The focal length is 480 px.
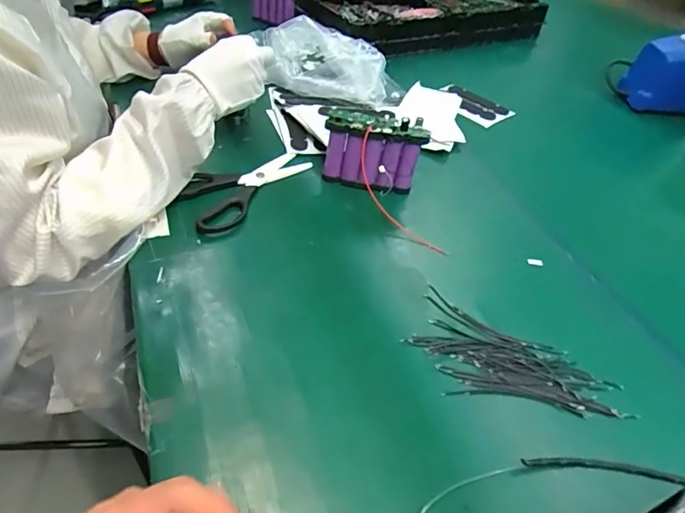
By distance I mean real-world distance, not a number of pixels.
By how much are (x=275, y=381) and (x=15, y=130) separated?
0.328 meters

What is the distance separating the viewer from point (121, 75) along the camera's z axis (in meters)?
0.719

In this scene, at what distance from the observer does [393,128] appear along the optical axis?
55.2 cm

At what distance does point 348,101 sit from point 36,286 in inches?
18.71

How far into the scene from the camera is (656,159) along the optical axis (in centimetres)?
81.1

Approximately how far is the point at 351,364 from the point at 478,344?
119 mm

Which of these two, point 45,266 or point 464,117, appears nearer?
point 45,266

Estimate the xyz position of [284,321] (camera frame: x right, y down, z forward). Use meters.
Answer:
(-0.055, 0.059, 0.443)

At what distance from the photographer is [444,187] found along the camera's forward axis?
641mm

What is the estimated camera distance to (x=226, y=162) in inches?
24.22

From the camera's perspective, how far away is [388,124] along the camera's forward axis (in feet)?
1.798

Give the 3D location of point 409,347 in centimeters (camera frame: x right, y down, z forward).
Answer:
(5.6, 7.9, 44.9)

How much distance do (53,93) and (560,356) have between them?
535 millimetres

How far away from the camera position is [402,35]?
34.77 inches

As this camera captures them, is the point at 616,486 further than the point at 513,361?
No

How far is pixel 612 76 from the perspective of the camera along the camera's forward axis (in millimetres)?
872

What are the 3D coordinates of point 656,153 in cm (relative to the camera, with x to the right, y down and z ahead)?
(48.2, -16.4, 81.9)

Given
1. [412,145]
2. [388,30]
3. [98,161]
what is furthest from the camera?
[388,30]

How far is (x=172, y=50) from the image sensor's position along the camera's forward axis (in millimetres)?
712

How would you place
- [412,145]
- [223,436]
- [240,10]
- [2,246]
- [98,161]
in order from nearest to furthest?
[223,436], [2,246], [98,161], [412,145], [240,10]

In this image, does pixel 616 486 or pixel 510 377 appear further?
pixel 510 377

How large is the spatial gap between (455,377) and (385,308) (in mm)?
83

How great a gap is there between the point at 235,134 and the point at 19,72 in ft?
1.028
